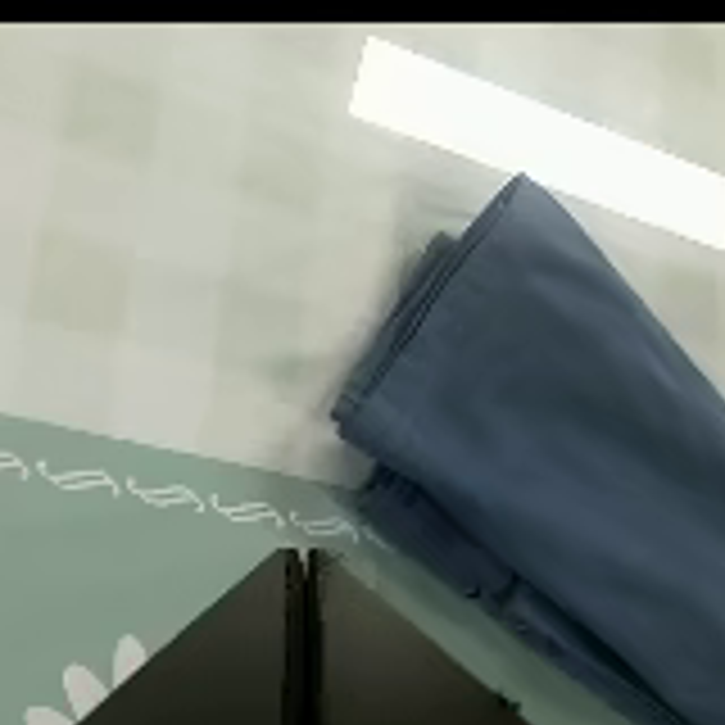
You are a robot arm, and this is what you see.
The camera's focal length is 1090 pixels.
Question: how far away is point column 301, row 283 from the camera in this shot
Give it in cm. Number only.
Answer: 48

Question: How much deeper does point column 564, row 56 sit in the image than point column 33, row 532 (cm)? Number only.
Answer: 20

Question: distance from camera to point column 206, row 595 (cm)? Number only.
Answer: 42

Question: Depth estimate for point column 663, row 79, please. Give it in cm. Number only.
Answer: 63

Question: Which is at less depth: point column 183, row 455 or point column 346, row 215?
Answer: point column 183, row 455

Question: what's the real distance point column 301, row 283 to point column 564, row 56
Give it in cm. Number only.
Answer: 22

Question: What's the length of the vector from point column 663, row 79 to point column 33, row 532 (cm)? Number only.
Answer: 43

